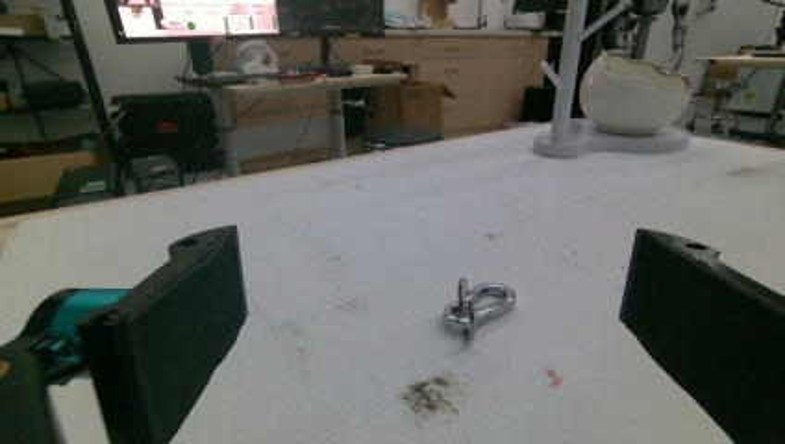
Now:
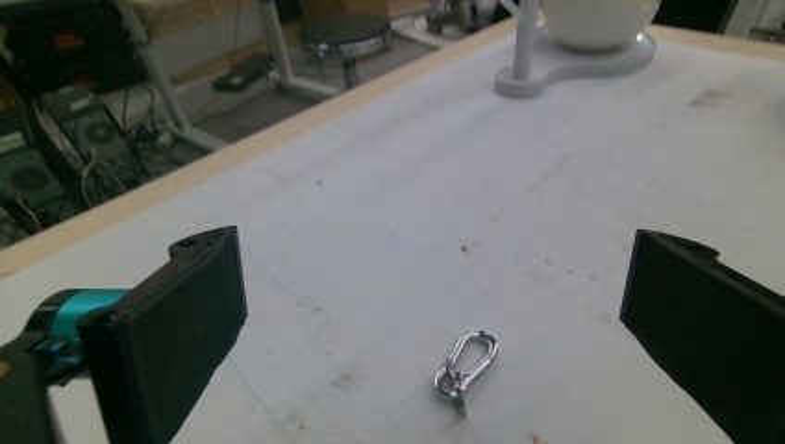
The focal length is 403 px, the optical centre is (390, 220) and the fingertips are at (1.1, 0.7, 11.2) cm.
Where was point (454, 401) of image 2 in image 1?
[462, 332]
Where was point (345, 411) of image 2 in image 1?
[345, 327]
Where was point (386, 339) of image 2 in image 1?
[398, 283]
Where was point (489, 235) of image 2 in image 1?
[516, 231]
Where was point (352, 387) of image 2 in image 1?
[357, 312]
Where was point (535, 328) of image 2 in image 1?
[558, 293]
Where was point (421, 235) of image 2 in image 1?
[448, 225]
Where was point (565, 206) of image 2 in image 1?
[596, 221]
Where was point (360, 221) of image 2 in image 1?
[390, 211]
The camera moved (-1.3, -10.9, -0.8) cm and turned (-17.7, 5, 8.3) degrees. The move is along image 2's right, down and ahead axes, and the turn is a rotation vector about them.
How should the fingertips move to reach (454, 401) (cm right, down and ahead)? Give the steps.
Same point in image 1: (462, 332)
Lens distortion: small
Without the rotation = (462, 332) rotated by (17.7, -5, -8.3) degrees = (430, 196)
Shift in y = 196 - 401 = -205 px
Pixels from centre = 196 - 220 = -24 px
Depth = (focal length * move down - pixels from centre * move ahead) / shift = (403 * (-10.9) - (-24) * (-0.8)) / (-205) = (-4392.7 - 19.2) / (-205) = -4411.9 / (-205) = 21.5 cm
Right of the camera = (x - centre x) * depth / focal length = (454 - 390) * 21.5 / 403 = 3.4 cm
Down from the camera = (y - centre y) * depth / focal length = (401 - 220) * 21.5 / 403 = 9.7 cm
From the fingertips = (right, down, depth) - fingertips = (3.4, 9.7, 21.5) - (1.1, 0.7, 11.2) = (2.3, 9.0, 10.3) cm
Would the fingertips close on that exact spot? no
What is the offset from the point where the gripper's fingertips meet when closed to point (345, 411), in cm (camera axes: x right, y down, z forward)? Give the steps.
Same point in image 1: (345, 327)
Lens distortion: small
Without the rotation = (345, 327) rotated by (17.7, -5, -8.3) degrees = (318, 209)
Shift in y = 209 - 411 = -202 px
Pixels from centre = 209 - 220 = -11 px
Depth = (focal length * move down - pixels from centre * move ahead) / shift = (403 * (-10.9) - (-11) * (-0.8)) / (-202) = (-4392.7 - 8.8) / (-202) = -4401.5 / (-202) = 21.8 cm
Right of the camera = (x - centre x) * depth / focal length = (345 - 390) * 21.8 / 403 = -2.4 cm
Down from the camera = (y - centre y) * depth / focal length = (411 - 220) * 21.8 / 403 = 10.3 cm
From the fingertips = (right, down, depth) - fingertips = (-2.4, 10.3, 21.8) - (1.1, 0.7, 11.2) = (-3.5, 9.6, 10.6) cm
Would the fingertips close on that exact spot? no
